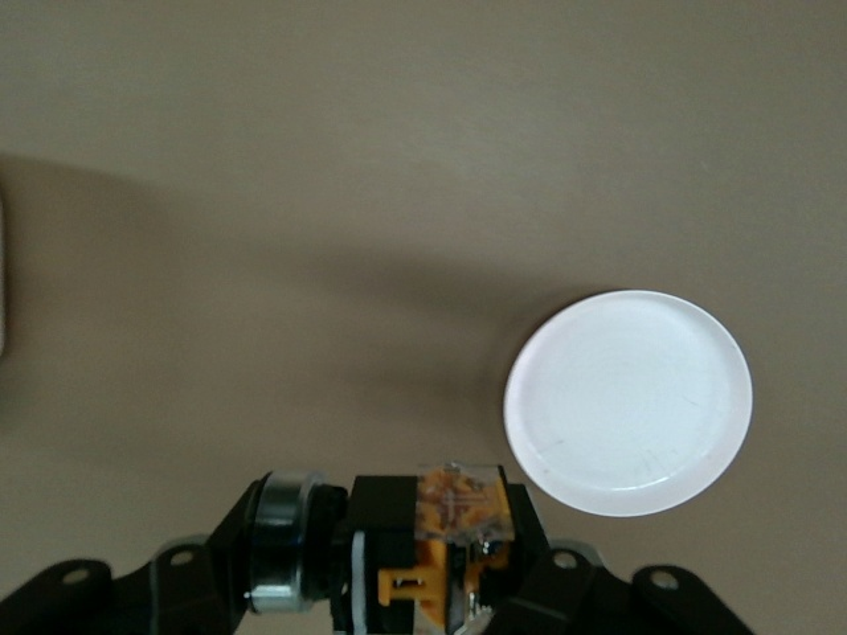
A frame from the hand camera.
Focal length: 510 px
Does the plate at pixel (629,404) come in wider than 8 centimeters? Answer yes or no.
Yes
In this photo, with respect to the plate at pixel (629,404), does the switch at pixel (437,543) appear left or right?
Left
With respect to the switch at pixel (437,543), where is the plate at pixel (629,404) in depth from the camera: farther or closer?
Farther
